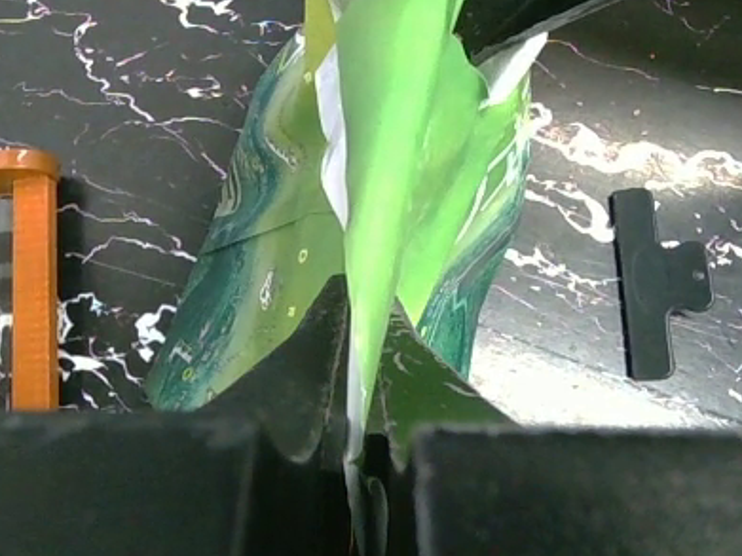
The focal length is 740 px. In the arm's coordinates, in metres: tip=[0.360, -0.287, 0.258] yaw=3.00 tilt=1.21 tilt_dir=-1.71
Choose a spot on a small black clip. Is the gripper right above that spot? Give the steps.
Small black clip: at (655, 279)
Where the gripper would land: (359, 298)
Gap right in the picture ≈ 0.150 m
Gap up in the picture ≈ 0.062 m
Picture right, in the arm's axes = (cos(yaw), sin(yaw)) = (cos(3.00), sin(3.00)) = (-0.990, 0.141)
Picture up, in the arm's axes = (-sin(yaw), cos(yaw)) = (-0.141, -0.990)
Move = gap right × picture right + gap up × picture up = 0.150 × (-0.990, 0.141) + 0.062 × (-0.141, -0.990) = (-0.157, -0.040) m
Target = tip + move = (0.360, -0.287) + (-0.157, -0.040) = (0.203, -0.327) m
Length of the move = √((-0.157)² + (-0.040)²) = 0.162 m
Lined up (within 0.02 m)? 0.162 ≥ 0.02, so no
